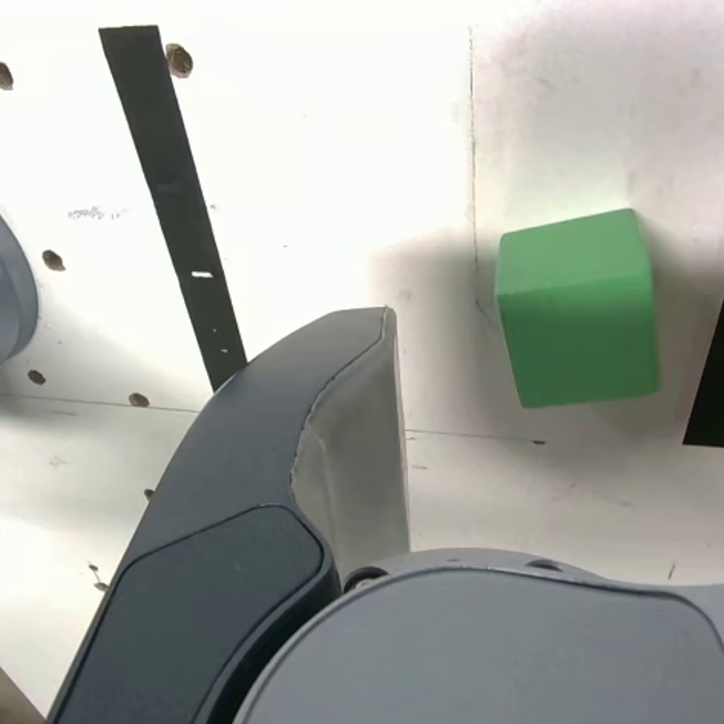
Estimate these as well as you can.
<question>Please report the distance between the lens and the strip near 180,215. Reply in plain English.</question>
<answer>The distance between the camera and the strip near 180,215 comes out to 21.0 centimeters.</answer>
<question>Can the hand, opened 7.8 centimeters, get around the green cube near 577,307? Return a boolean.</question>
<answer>true</answer>
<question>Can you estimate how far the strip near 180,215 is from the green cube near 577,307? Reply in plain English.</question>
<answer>The direct distance between the green cube near 577,307 and the strip near 180,215 works out to 13.9 centimeters.</answer>
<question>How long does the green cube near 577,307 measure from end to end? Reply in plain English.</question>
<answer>The span of the green cube near 577,307 along its longest direction is 5.5 centimeters.</answer>
